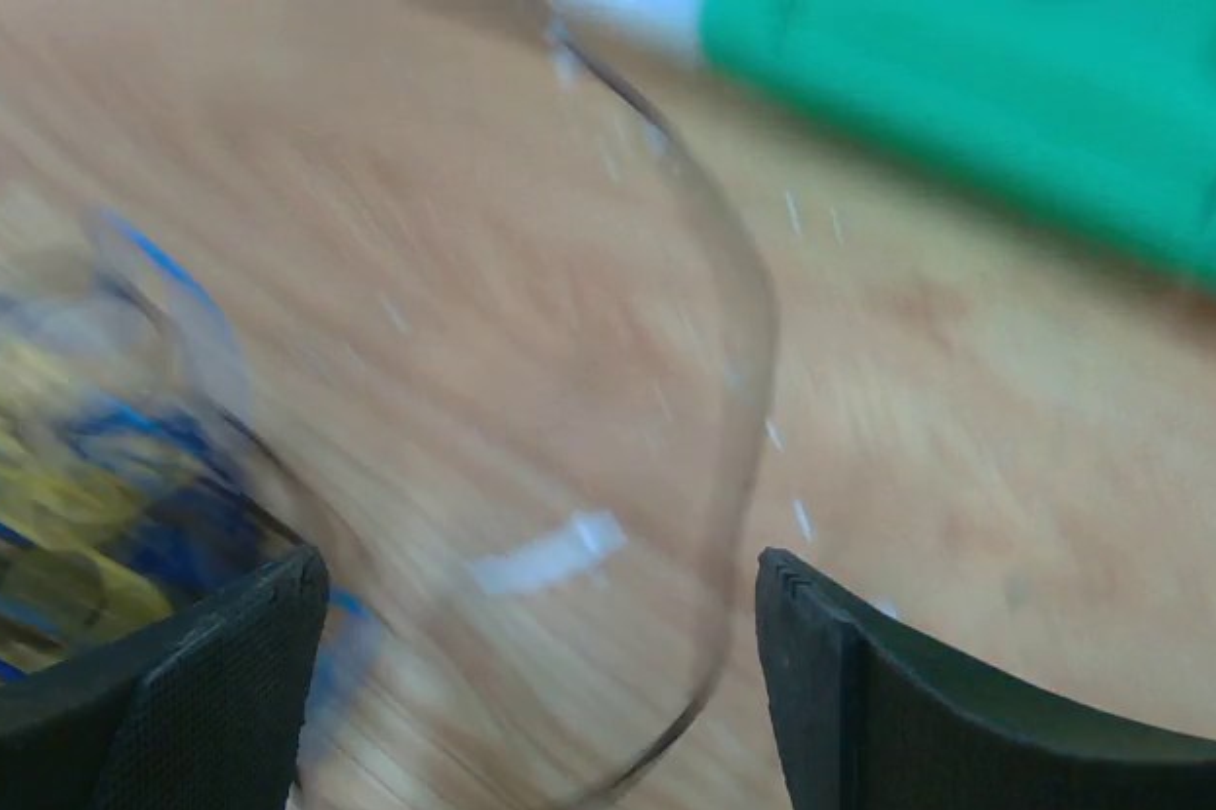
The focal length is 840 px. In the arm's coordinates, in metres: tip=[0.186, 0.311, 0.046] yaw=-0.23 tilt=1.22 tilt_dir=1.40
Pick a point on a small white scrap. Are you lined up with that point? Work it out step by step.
Small white scrap: pixel (568, 551)
Going straight down, the gripper lands at: (572, 606)
Gap right in the image ≈ -0.001 m
Gap up in the image ≈ 0.011 m
Image right, in the arm's axes = (cos(yaw), sin(yaw)) = (cos(-0.23), sin(-0.23)) = (0.974, -0.228)
Image up, in the arm's axes = (-sin(yaw), cos(yaw)) = (0.228, 0.974)
Move = gap right × image right + gap up × image up = -0.001 × (0.974, -0.228) + 0.011 × (0.228, 0.974) = (0.002, 0.011) m
Goal = tip + move = (0.186, 0.311) + (0.002, 0.011) = (0.188, 0.322) m
Distance to move = √(0.002² + 0.011²) = 0.011 m
Lined up (within 0.02 m)? 0.011 < 0.02, so yes
